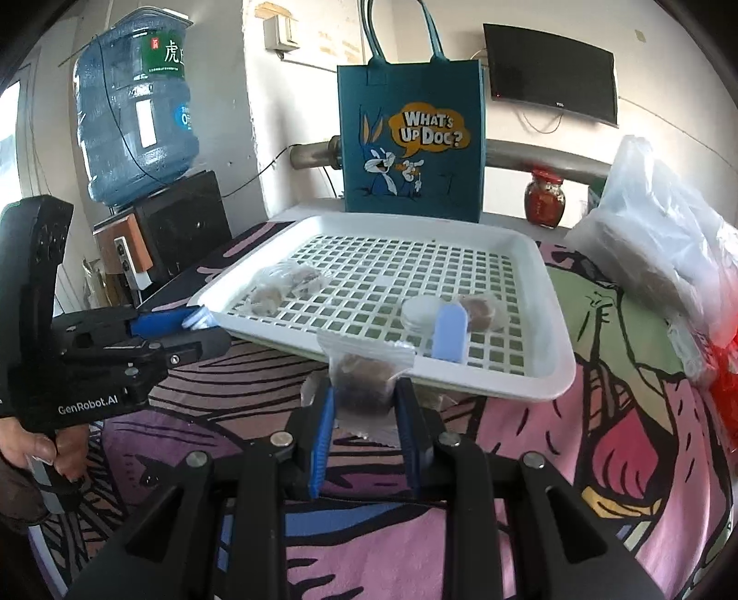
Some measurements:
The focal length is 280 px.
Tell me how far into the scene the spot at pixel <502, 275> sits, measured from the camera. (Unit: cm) 27.5 cm.
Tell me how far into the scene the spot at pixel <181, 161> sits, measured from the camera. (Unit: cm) 40.3 cm.
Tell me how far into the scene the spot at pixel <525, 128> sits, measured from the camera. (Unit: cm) 109.1 cm.
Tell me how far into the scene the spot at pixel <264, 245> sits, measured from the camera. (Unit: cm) 31.9 cm.
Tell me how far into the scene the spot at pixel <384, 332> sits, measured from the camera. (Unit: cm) 21.6 cm.
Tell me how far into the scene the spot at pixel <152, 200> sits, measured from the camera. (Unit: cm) 36.2 cm.
